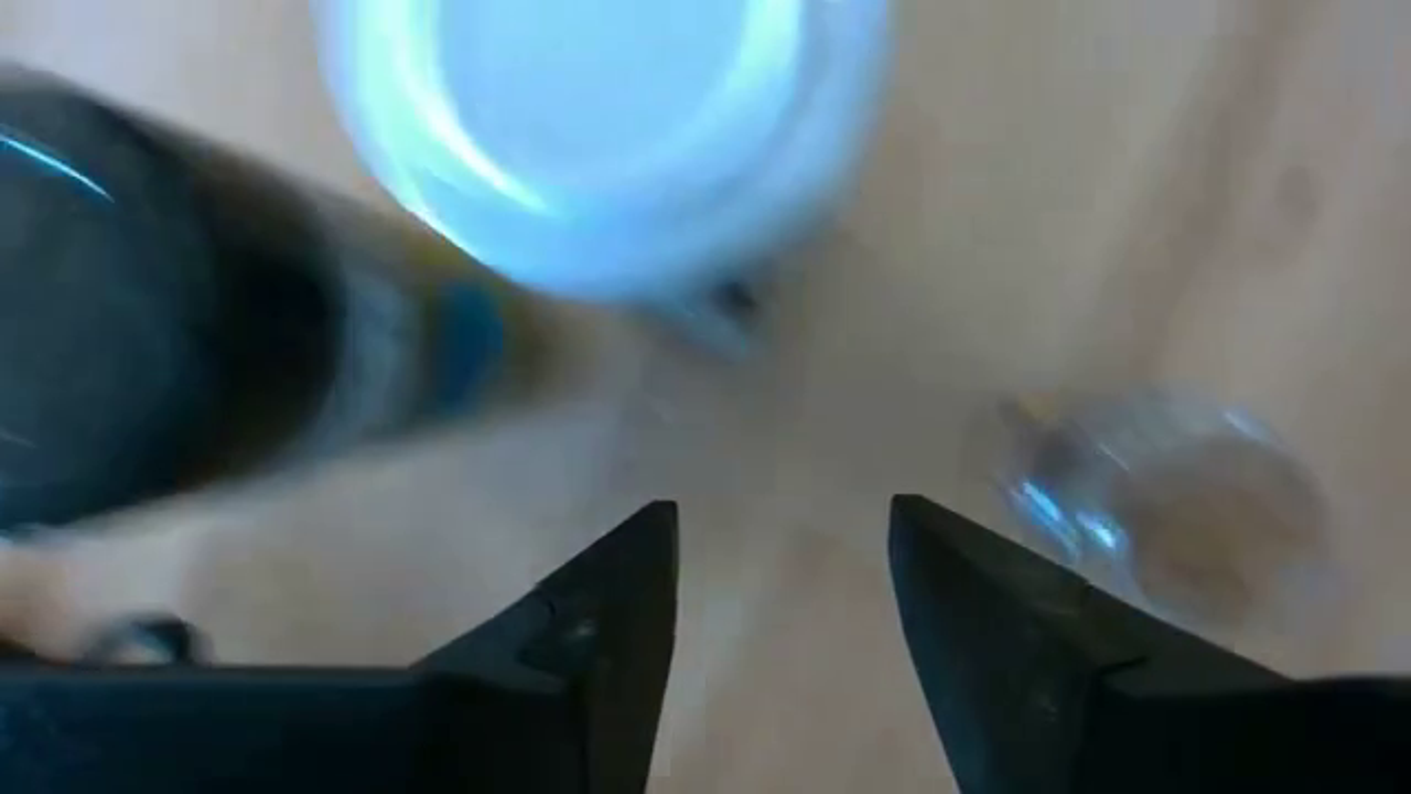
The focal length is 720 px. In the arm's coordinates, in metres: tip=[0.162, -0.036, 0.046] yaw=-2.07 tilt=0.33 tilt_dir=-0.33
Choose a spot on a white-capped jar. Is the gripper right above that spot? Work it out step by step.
White-capped jar: at (620, 140)
Going straight down, the gripper lands at: (769, 480)
Error right in the picture ≈ -0.014 m
Error up in the picture ≈ 0.042 m
Picture right, in the arm's axes = (cos(yaw), sin(yaw)) = (cos(-2.07), sin(-2.07)) = (-0.479, -0.878)
Picture up, in the arm's axes = (-sin(yaw), cos(yaw)) = (0.878, -0.479)
Move = error right × picture right + error up × picture up = -0.014 × (-0.479, -0.878) + 0.042 × (0.878, -0.479) = (0.044, -0.008) m
Goal = tip + move = (0.162, -0.036) + (0.044, -0.008) = (0.206, -0.044) m
Distance to move = √(0.044² + (-0.008)²) = 0.045 m
Lined up (within 0.02 m)? 0.045 ≥ 0.02, so no
